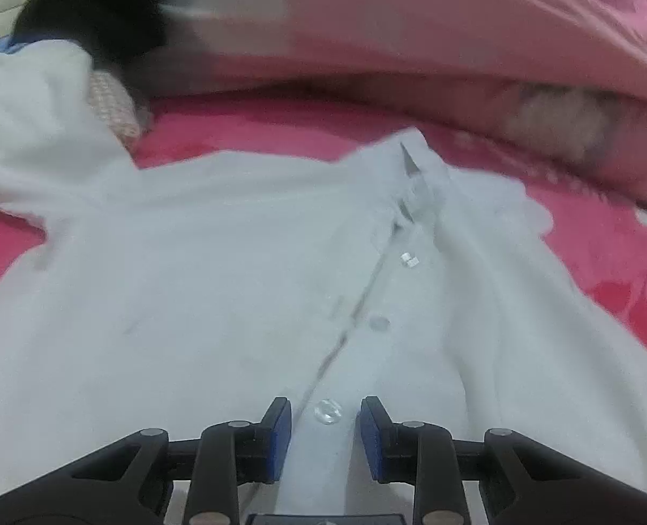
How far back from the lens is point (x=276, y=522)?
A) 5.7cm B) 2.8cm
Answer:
A)
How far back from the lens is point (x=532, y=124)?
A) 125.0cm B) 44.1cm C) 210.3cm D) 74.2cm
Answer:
B)
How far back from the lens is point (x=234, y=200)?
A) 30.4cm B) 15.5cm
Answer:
A)
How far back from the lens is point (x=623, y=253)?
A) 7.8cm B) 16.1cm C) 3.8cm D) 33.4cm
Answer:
D)
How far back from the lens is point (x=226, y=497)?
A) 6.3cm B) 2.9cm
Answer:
A)
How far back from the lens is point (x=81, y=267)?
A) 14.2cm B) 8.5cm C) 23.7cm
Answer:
C)
